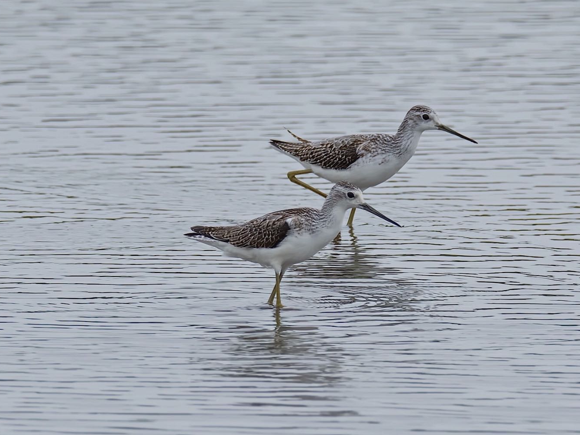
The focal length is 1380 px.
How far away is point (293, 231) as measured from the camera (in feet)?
43.4

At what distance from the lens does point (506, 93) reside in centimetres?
2225

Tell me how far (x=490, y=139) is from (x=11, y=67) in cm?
915

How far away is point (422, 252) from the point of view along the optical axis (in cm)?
1522

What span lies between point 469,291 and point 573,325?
1483mm

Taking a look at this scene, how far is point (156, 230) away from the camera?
1608 centimetres

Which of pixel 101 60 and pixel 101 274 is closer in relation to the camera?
pixel 101 274

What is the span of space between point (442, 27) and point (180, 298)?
48.0 ft

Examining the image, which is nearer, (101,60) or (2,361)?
(2,361)

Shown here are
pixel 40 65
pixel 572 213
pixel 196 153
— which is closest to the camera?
pixel 572 213

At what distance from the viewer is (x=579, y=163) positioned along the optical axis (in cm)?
1852

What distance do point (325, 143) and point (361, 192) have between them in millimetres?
2525

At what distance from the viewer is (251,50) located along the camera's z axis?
25.3 m

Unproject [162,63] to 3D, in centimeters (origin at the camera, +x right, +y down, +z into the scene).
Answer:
(-225, -273, 2459)

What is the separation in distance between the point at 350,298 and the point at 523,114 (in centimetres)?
821

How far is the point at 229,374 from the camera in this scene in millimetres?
11343

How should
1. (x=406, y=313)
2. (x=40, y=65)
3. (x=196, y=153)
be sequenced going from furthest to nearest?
(x=40, y=65) > (x=196, y=153) > (x=406, y=313)

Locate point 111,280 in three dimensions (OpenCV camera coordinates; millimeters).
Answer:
(-1806, 641, 14047)

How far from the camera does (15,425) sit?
1027 centimetres

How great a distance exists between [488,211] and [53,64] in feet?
34.9

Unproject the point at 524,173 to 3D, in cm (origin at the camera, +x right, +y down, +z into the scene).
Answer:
(311, -59, 1824)

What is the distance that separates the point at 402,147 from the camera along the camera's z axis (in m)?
16.7

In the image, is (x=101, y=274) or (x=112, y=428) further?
(x=101, y=274)
